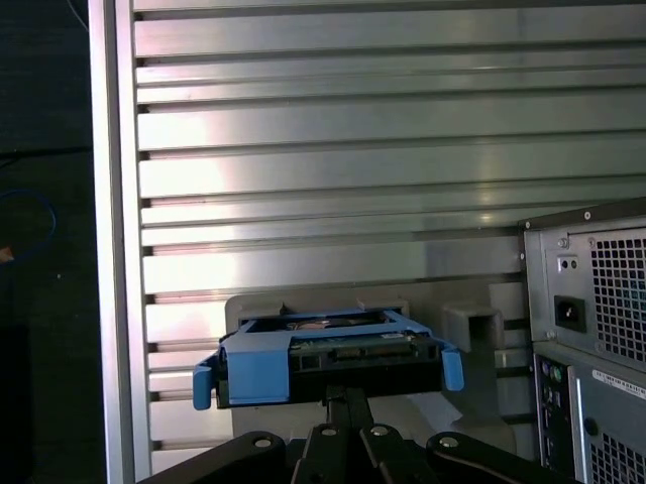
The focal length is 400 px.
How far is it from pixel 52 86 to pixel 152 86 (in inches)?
43.93

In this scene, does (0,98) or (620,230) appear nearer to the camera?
(620,230)

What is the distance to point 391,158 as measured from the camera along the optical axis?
0.338 m

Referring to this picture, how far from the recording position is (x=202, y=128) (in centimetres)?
33.4

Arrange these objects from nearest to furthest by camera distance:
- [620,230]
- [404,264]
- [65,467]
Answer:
[620,230] < [404,264] < [65,467]

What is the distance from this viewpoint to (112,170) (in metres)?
0.330

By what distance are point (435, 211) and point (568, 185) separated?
0.120 meters

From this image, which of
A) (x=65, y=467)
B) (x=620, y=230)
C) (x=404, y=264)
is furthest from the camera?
(x=65, y=467)

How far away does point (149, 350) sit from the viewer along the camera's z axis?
329 mm

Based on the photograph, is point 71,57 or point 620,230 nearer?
point 620,230

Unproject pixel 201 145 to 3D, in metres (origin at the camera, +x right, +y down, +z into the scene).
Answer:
(-0.102, -0.085, 0.334)

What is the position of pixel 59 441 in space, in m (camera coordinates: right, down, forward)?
(-0.757, 0.556, 1.129)

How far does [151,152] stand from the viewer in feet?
1.094

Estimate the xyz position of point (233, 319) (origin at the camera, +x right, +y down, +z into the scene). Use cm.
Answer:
(-7.2, 5.8, 32.2)

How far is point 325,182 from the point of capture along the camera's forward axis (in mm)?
336

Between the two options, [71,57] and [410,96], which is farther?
[71,57]

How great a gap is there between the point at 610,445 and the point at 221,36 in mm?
412

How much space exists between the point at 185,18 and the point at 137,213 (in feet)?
0.561

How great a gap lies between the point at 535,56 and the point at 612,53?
6.9 cm

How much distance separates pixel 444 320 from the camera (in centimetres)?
32.5

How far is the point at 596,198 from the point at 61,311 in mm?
1301

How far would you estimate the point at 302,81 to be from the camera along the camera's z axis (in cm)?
33.8

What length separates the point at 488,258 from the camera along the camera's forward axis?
0.338 m
